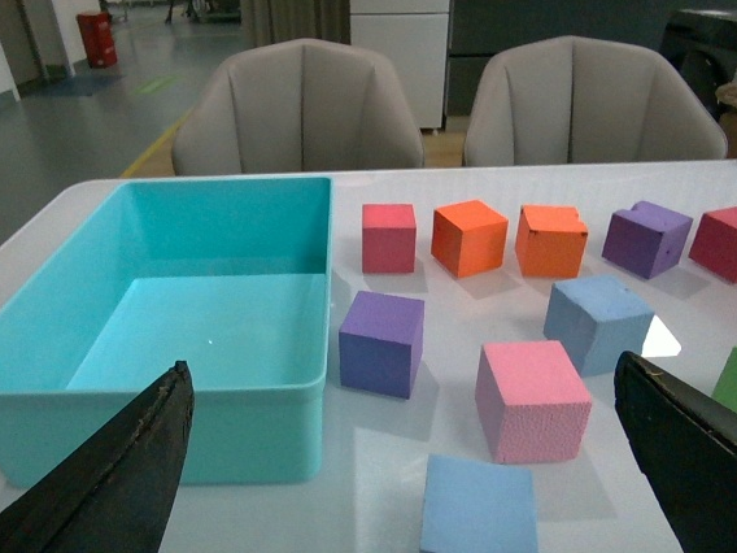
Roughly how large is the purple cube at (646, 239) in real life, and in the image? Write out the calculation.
True size ~ 8.1 cm
Edges: (609, 227), (682, 251)
Apparent size = sqrt((682 - 609)**2 + (251 - 227)**2) = 77 px
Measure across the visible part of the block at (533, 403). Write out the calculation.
True size ~ 8.5 cm
Edges: (530, 341), (536, 462)
Apparent size = sqrt((536 - 530)**2 + (462 - 341)**2) = 121 px
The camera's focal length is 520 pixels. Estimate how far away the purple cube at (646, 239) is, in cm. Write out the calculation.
Depth = focal length * true size / apparent size = 520 * 8.1 / 77 = 54.7 cm
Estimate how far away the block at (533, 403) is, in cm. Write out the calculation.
Depth = focal length * true size / apparent size = 520 * 8.5 / 121 = 36.5 cm
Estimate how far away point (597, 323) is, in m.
0.412
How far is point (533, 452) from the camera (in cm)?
36.3
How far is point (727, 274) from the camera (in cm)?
56.3
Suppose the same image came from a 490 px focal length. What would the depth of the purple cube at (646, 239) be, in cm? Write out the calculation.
Depth = focal length * true size / apparent size = 490 * 8.1 / 77 = 51.5 cm
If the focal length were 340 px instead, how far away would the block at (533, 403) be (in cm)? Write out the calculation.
Depth = focal length * true size / apparent size = 340 * 8.5 / 121 = 23.9 cm
